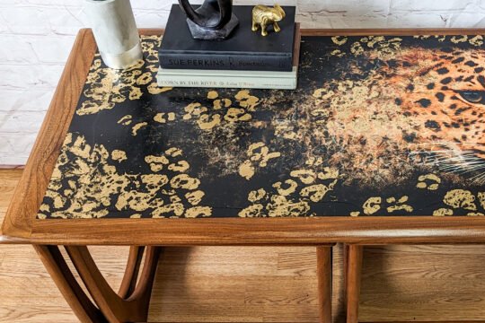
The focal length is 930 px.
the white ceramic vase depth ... 1.61 metres.
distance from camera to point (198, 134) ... 1.58 metres.
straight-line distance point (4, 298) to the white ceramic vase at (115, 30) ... 0.68 metres.
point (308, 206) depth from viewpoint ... 1.48 metres.
